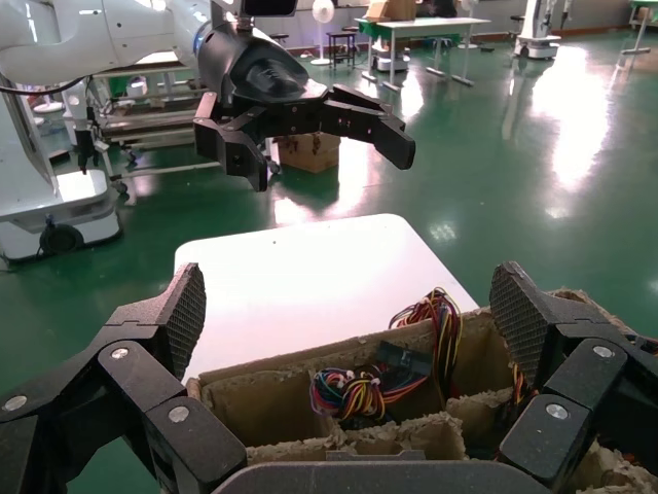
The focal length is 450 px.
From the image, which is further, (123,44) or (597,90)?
(597,90)

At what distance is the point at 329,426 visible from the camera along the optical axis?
357 mm

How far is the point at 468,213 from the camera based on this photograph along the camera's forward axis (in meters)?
2.501

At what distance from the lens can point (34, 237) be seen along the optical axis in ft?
7.126

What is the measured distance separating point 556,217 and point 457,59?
3909mm

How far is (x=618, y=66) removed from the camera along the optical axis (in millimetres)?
5165

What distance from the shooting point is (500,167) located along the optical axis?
9.797 feet

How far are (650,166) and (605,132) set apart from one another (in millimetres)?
641

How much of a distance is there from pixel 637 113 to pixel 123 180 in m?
4.131

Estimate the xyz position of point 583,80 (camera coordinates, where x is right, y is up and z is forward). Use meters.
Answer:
(2.643, 1.728, 4.722)

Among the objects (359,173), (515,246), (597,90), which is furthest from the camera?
(597,90)

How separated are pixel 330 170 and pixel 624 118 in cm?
257.1

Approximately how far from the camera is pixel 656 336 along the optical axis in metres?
1.708

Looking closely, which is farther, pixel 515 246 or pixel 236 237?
pixel 515 246

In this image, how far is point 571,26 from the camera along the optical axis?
19.904 feet

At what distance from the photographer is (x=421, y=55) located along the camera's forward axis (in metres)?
5.855

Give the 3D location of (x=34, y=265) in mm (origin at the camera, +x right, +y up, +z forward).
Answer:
(-1489, -91, 2208)

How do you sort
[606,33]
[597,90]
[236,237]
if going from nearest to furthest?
[236,237] → [597,90] → [606,33]

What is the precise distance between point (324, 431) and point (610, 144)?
143.86 inches

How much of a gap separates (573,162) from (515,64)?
9.564ft

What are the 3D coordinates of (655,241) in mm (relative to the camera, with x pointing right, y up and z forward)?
(1603, 27, 2229)

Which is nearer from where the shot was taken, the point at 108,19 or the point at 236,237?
the point at 108,19

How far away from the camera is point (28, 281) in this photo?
2.099 m
